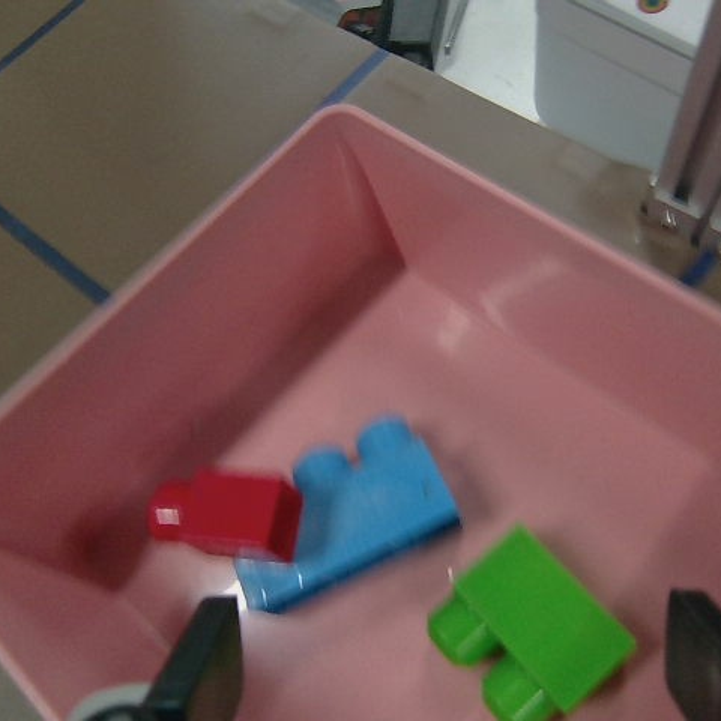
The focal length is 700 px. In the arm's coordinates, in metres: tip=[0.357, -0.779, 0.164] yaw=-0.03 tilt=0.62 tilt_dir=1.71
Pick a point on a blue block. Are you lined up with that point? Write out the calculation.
Blue block: pixel (370, 509)
Where the gripper would land if it went straight down: (472, 663)
Offset right in the picture: about -0.039 m
Offset up in the picture: about 0.060 m
Picture right, in the arm's axes = (cos(yaw), sin(yaw)) = (cos(-0.03), sin(-0.03)) = (1.000, -0.030)
Picture up, in the arm's axes = (-sin(yaw), cos(yaw)) = (0.030, 1.000)
Move = offset right * picture right + offset up * picture up = -0.039 * (1.000, -0.030) + 0.060 * (0.030, 1.000) = (-0.037, 0.061) m
New position = tip + move = (0.357, -0.779) + (-0.037, 0.061) = (0.320, -0.718) m
Distance to move = sqrt((-0.037)^2 + 0.061^2) = 0.071 m
Lined up (within 0.02 m)? 0.071 >= 0.02, so no
